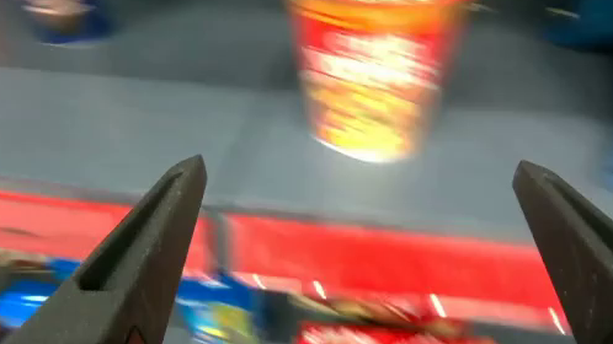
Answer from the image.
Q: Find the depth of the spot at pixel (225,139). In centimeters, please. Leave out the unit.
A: 27.3
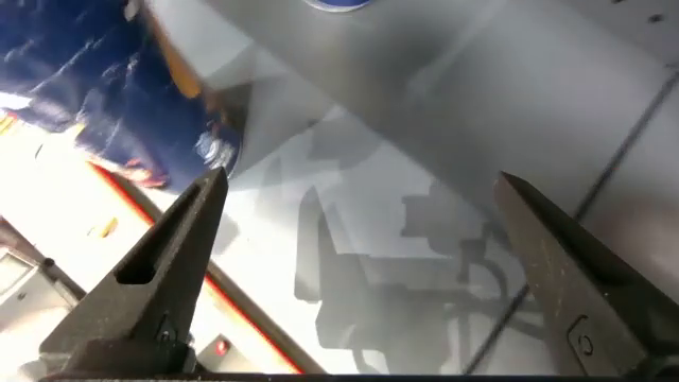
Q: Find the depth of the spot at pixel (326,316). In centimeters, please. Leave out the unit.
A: 19.2
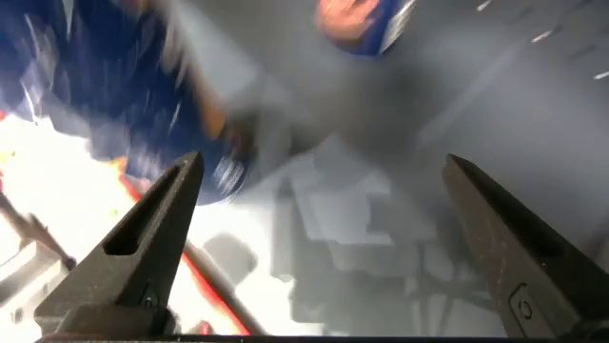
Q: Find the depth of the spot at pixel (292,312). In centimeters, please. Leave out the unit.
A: 18.9
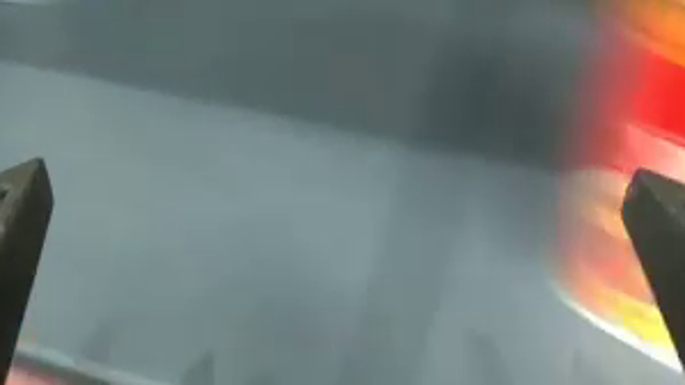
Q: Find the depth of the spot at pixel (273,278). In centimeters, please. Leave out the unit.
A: 22.5
